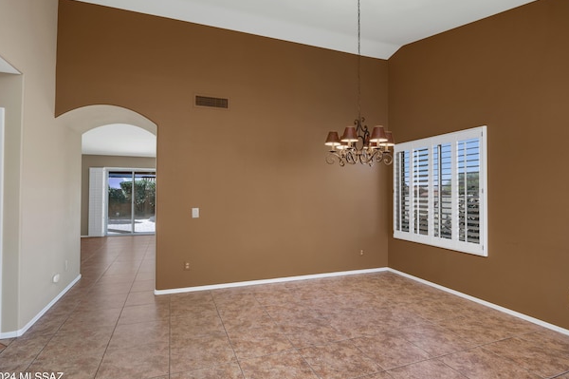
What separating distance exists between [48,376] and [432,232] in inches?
188

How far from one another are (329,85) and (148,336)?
450cm

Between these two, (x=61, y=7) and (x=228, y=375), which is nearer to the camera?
(x=228, y=375)

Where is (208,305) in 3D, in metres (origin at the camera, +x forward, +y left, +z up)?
(3.86, 0.98, -1.48)

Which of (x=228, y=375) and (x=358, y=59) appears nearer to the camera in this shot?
(x=228, y=375)

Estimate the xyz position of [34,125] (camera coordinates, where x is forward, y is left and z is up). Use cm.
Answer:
(329, 271, 69)

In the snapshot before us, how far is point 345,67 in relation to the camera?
5365mm

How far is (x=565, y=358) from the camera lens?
8.72 feet

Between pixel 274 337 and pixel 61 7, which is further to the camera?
pixel 61 7

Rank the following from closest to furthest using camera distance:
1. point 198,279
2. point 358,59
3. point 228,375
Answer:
1. point 228,375
2. point 198,279
3. point 358,59

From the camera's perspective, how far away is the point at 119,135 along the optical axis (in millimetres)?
7686

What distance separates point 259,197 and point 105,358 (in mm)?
2780

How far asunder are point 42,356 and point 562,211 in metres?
5.24

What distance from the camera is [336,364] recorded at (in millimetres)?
2552

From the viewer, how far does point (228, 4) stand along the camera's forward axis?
163 inches

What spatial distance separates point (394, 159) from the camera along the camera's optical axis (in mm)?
5375

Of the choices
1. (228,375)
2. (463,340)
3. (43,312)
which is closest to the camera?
(228,375)

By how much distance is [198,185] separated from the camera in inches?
175

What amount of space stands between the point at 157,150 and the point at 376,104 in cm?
386

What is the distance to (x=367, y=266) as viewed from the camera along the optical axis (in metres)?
5.45

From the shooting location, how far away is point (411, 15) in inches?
167

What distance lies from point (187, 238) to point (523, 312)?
435cm

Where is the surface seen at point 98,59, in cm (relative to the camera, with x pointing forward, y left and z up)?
(402, 246, 172)
